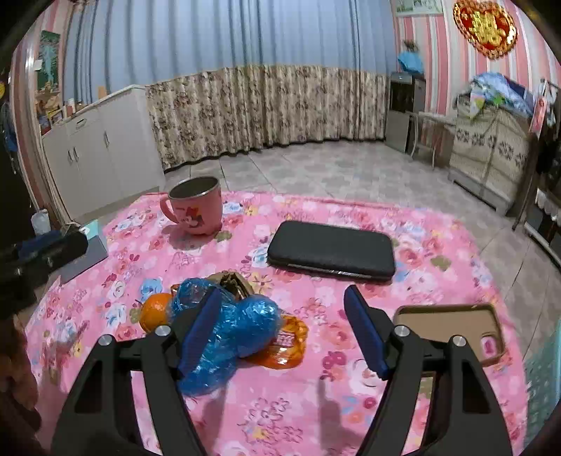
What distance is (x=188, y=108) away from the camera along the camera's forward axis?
1716 mm

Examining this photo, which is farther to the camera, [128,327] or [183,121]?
[183,121]

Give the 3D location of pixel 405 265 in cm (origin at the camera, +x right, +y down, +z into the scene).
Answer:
(15.4, 4.3, 23.5)

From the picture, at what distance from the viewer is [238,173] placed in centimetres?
173.9

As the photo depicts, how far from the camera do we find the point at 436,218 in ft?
1.012

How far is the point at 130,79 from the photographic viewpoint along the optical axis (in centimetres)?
124.0

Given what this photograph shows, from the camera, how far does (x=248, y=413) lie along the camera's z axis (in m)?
0.122

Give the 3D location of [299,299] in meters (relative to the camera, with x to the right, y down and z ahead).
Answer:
(0.019, 0.071, 0.213)

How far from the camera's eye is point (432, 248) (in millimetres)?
252

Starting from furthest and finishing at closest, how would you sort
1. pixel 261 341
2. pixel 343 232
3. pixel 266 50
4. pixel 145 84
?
pixel 266 50
pixel 145 84
pixel 343 232
pixel 261 341

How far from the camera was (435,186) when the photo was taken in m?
1.479

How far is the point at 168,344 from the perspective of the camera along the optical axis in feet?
0.206

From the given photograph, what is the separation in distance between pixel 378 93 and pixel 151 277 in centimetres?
297.1

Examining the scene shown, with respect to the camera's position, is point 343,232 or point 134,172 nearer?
point 343,232

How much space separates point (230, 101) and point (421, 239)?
6.971 ft

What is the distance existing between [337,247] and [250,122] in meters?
2.150

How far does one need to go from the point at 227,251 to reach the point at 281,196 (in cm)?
15.2

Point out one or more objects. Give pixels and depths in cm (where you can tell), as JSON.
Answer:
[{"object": "gold-brown scrap", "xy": [233, 281], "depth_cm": 18.5}, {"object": "pink flowered cloth", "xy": [351, 403], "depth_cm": 12.2}, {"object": "black case", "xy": [331, 251], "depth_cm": 24.9}, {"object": "crumpled blue plastic wrapper", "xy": [228, 326], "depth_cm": 14.7}, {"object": "orange wrapper", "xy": [284, 344], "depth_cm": 16.7}, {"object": "teal basket", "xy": [542, 379]}]
